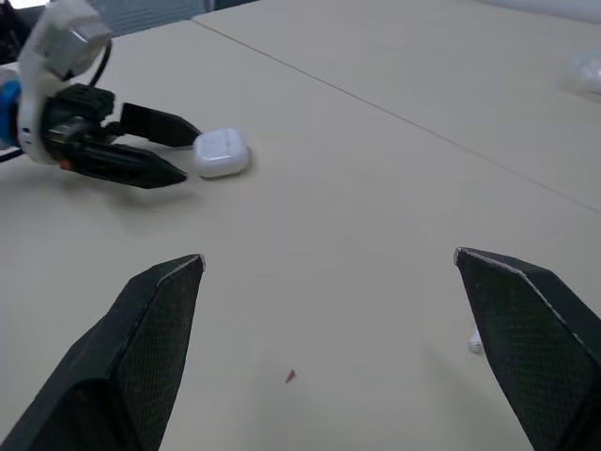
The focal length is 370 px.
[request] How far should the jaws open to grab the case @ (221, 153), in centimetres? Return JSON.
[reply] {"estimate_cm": 4.1}
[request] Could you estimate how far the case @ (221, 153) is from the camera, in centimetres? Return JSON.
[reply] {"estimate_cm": 27.9}
